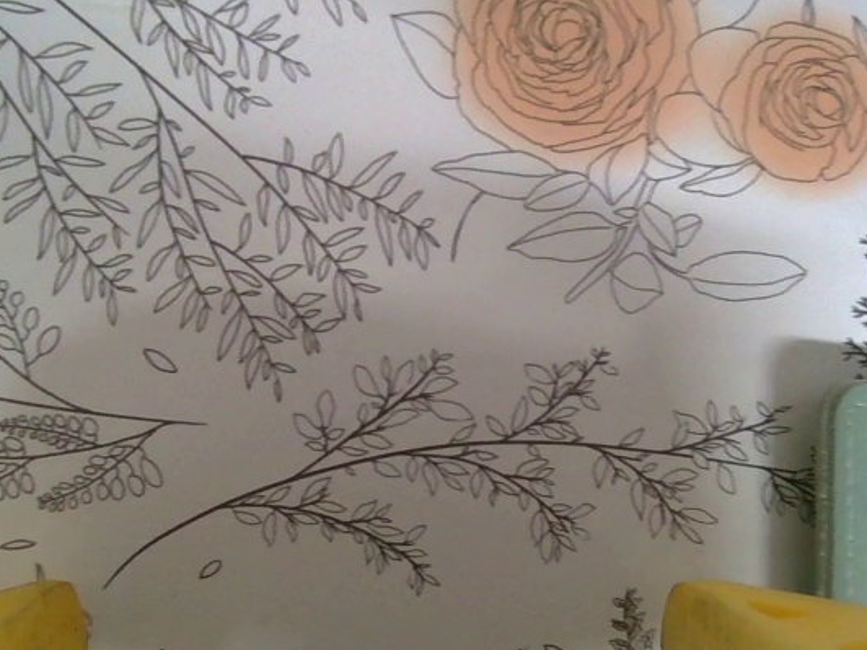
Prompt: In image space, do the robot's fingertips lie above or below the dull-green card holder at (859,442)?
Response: below

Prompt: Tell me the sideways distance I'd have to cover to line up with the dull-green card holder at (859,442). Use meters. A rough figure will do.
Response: 0.07 m right

